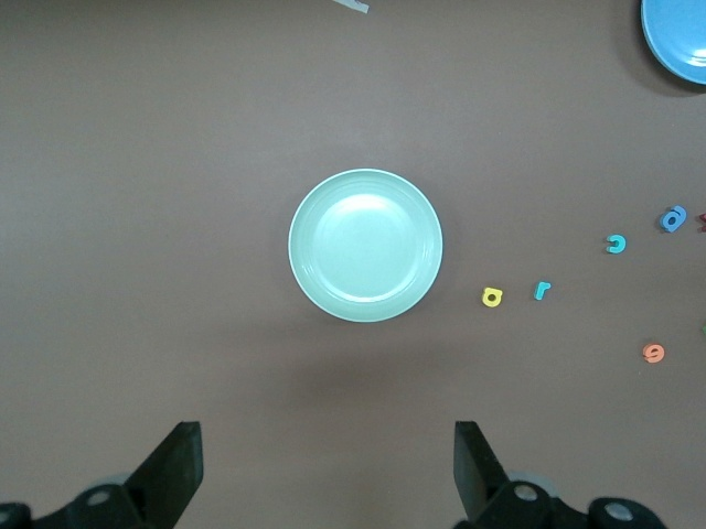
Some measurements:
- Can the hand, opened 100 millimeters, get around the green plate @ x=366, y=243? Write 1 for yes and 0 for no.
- 0
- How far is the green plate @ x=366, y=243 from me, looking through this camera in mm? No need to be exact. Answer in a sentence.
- Seen from the camera, the green plate @ x=366, y=243 lies at a depth of 564 millimeters.
